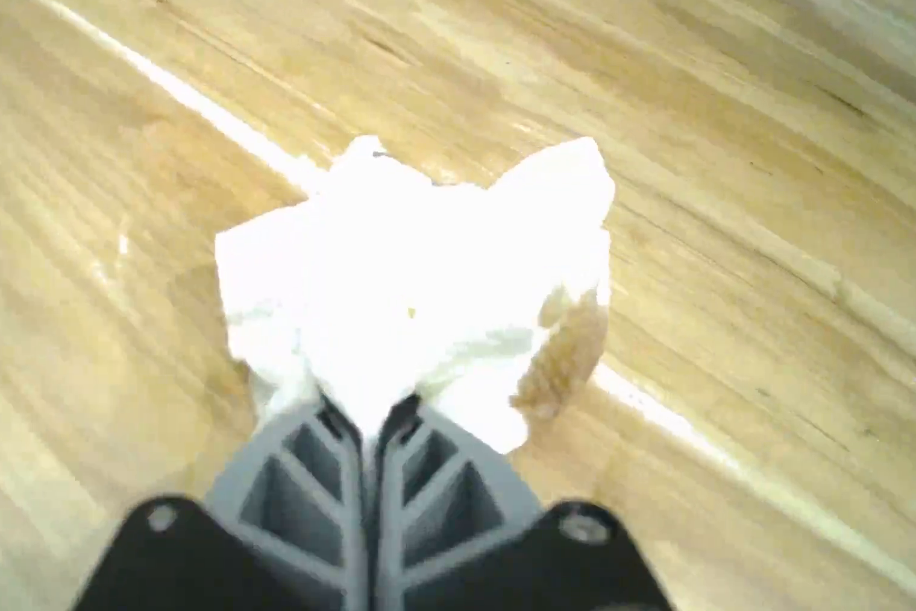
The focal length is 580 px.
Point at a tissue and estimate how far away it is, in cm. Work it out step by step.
Position in the image: (385, 288)
Opposite edges: (220, 292), (609, 296)
Size in the image = √((609 − 220)² + (296 − 292)²) = 389 px
Physical size ≈ 8.0 cm
Depth = focal length × physical size / size in the image = 580 × 8.0 / 389 = 11.9 cm
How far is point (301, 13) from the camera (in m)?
0.223
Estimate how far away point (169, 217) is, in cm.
14.9
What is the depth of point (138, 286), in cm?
13.5
